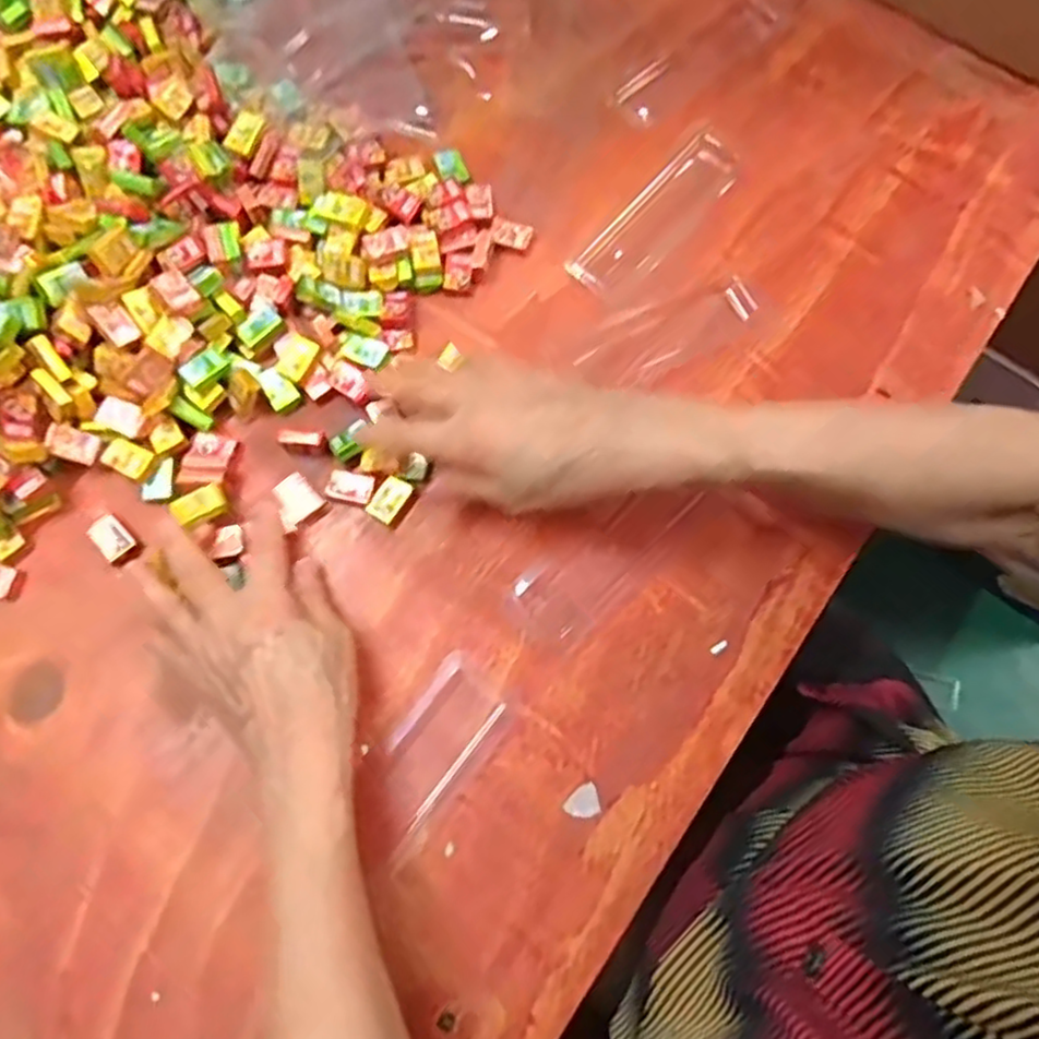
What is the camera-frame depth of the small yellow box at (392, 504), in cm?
41.5
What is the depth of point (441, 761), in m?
0.379
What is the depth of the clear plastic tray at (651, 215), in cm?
46.3
